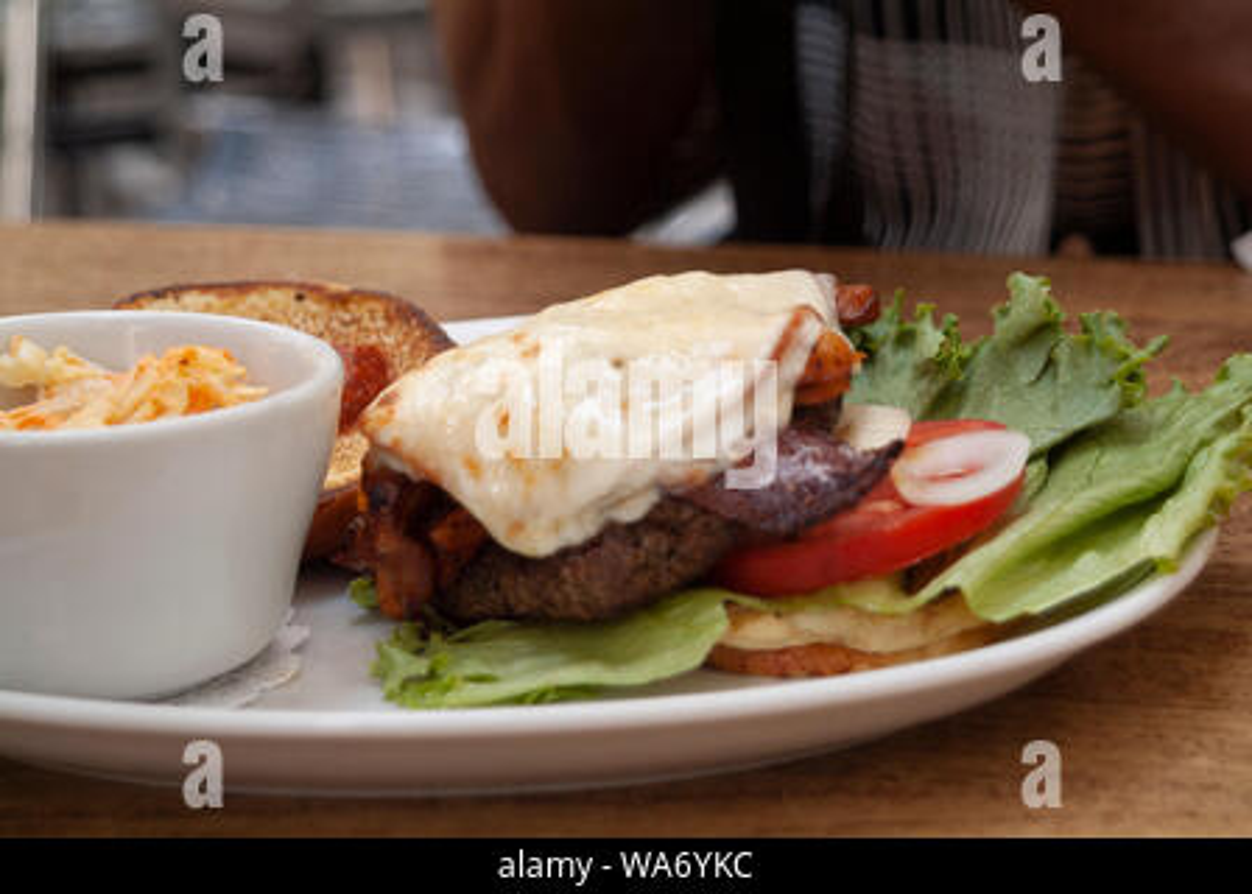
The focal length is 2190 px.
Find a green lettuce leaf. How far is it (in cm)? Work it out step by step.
Position in the image: (549, 655)
Edge pixels: (378, 677), (725, 629)
Size in pixels = √((725 − 378)² + (677 − 629)²) = 350 px
True size ≈ 7.3 cm
Distance = focal length × true size / size in pixels = 2190 × 7.3 / 350 = 45.7 cm
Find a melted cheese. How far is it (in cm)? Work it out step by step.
Position in the image: (602, 400)
Edge pixels: (389, 462), (836, 322)
Size in pixels = √((836 − 389)² + (462 − 322)²) = 468 px
True size ≈ 9.7 cm
Distance = focal length × true size / size in pixels = 2190 × 9.7 / 468 = 45.4 cm
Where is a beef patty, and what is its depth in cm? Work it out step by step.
Position in the image: (666, 537)
Edge pixels: (454, 616), (901, 448)
Size in pixels = √((901 − 454)² + (616 − 448)²) = 478 px
True size ≈ 10.0 cm
Distance = focal length × true size / size in pixels = 2190 × 10.0 / 478 = 45.8 cm
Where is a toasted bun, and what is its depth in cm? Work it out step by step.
Position in the image: (342, 333)
Edge pixels: (269, 283), (356, 512)
Size in pixels = √((356 − 269)² + (512 − 283)²) = 245 px
True size ≈ 6.7 cm
Distance = focal length × true size / size in pixels = 2190 × 6.7 / 245 = 59.9 cm
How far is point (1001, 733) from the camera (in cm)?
45.3
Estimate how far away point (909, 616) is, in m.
0.467
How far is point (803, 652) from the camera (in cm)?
46.6
